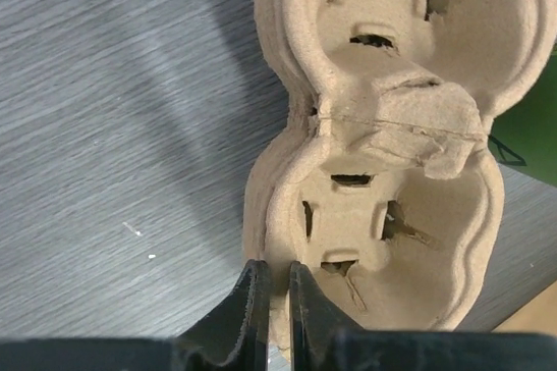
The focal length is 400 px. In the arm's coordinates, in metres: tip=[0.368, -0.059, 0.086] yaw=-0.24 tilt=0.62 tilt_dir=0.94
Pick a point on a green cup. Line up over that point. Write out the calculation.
Green cup: at (554, 137)
Spot straight below the gripper: (243, 214)
Error right in the picture ≈ 0.125 m
Error up in the picture ≈ 0.045 m
Picture right, in the arm's axes = (cos(yaw), sin(yaw)) = (cos(-0.24), sin(-0.24)) = (0.971, -0.238)
Picture up, in the arm's axes = (-sin(yaw), cos(yaw)) = (0.238, 0.971)
Move = error right × picture right + error up × picture up = 0.125 × (0.971, -0.238) + 0.045 × (0.238, 0.971) = (0.132, 0.014) m
Goal = tip + move = (0.368, -0.059) + (0.132, 0.014) = (0.500, -0.045) m
Length of the move = √(0.132² + 0.014²) = 0.133 m
Lined up before moving (within 0.02 m)? 0.133 ≥ 0.02, so no
